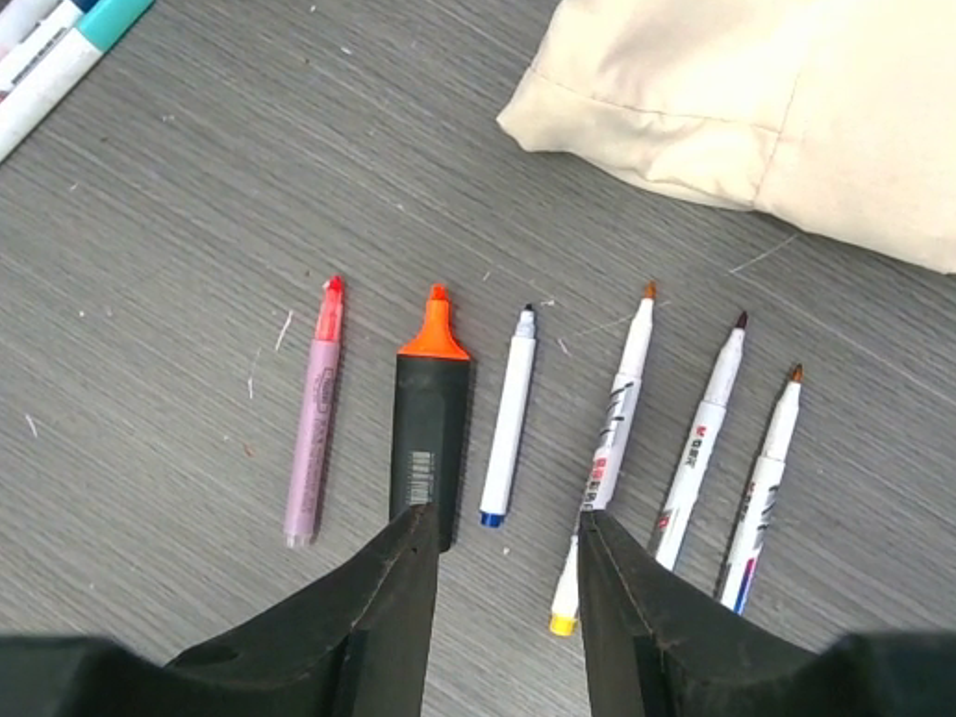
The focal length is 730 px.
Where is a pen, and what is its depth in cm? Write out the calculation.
Location: (327, 339)
Endpoints: (297, 544), (335, 277)
Size in the image = √((335 − 297)² + (544 − 277)²) = 270 px
Actual size ≈ 10.4 cm
Depth = focal length × actual size ÷ size in the image = 730 × 10.4 ÷ 270 = 28.1 cm
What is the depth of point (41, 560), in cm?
29.8
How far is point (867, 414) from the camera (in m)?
0.269
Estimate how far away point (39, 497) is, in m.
0.297
